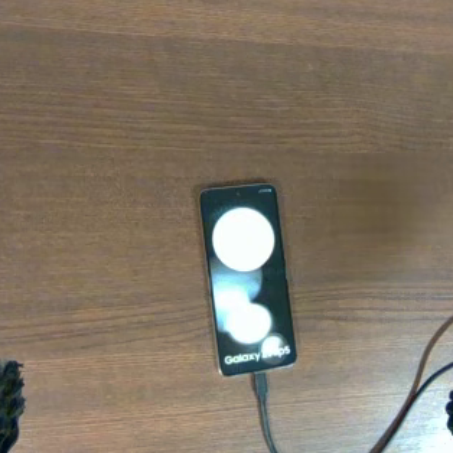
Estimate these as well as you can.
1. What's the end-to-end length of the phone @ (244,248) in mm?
The length of the phone @ (244,248) is about 164 mm.
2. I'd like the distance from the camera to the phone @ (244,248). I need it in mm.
Seen from the camera, the phone @ (244,248) lies at a depth of 419 mm.
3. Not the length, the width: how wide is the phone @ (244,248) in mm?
Measured across, the phone @ (244,248) comes to 71 mm.
